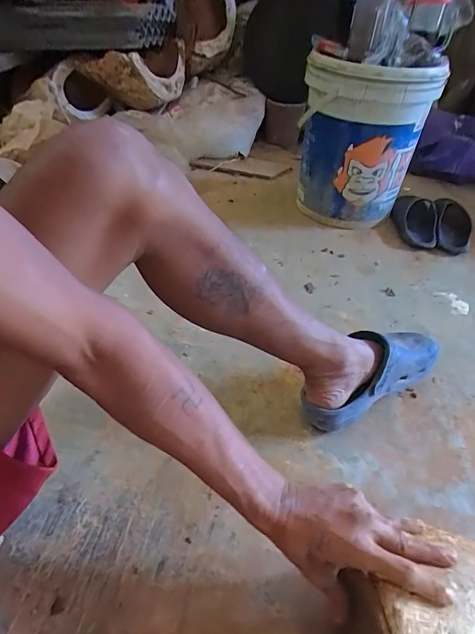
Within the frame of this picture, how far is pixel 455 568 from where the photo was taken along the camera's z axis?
366 mm

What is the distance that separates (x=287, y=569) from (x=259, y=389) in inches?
10.14

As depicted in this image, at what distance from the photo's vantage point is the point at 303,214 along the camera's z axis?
1077 millimetres

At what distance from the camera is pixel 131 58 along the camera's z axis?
1.16 m

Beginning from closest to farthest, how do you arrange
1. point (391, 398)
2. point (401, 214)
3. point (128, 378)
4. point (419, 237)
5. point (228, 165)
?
point (128, 378) < point (391, 398) < point (419, 237) < point (401, 214) < point (228, 165)

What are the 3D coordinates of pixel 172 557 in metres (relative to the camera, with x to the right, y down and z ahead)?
(-0.076, 0.282, 0.464)

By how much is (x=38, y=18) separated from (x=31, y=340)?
4.262 ft

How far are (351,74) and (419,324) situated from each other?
50.0 centimetres

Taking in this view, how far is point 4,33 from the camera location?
1158 millimetres

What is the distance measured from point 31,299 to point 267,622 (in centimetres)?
41.1

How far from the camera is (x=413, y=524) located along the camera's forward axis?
410 mm

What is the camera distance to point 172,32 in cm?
134.1

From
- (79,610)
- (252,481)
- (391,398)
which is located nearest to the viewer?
(252,481)

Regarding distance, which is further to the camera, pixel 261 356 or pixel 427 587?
pixel 261 356

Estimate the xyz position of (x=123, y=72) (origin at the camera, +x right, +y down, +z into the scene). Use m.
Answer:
(-0.343, -0.735, 1.188)

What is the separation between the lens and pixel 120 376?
33.6cm

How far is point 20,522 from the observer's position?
48.1 cm

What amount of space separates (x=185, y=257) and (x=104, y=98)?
3.599 feet

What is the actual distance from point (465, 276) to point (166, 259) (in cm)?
73.2

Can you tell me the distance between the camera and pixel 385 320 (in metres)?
0.77

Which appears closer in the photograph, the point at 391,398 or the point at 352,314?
the point at 391,398

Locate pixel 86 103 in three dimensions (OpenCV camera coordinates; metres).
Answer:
(-0.476, -0.672, 1.245)

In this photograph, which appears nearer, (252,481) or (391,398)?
(252,481)
